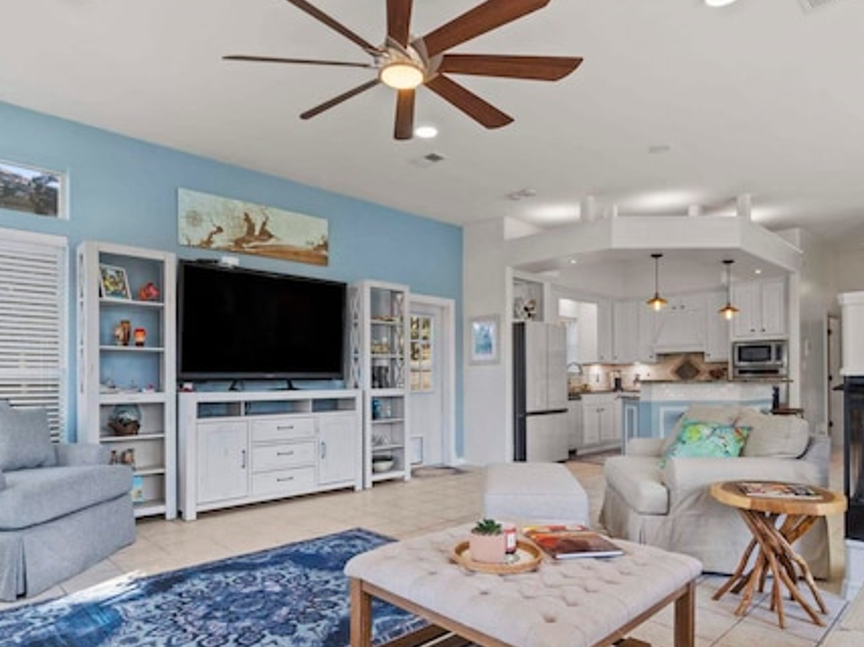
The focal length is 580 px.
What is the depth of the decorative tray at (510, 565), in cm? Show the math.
Edge pixels: (451, 557), (541, 559)
Physical size ~ 29.9 cm
Apparent size = sqrt((541 - 451)**2 + (559 - 557)**2) = 90 px
Distance = focal length * physical size / apparent size = 580 * 29.9 / 90 = 192.7 cm
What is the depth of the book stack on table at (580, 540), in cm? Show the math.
Edge pixels: (532, 542), (617, 544)
Physical size ~ 31.2 cm
Apparent size = sqrt((617 - 532)**2 + (544 - 542)**2) = 85 px
Distance = focal length * physical size / apparent size = 580 * 31.2 / 85 = 212.9 cm
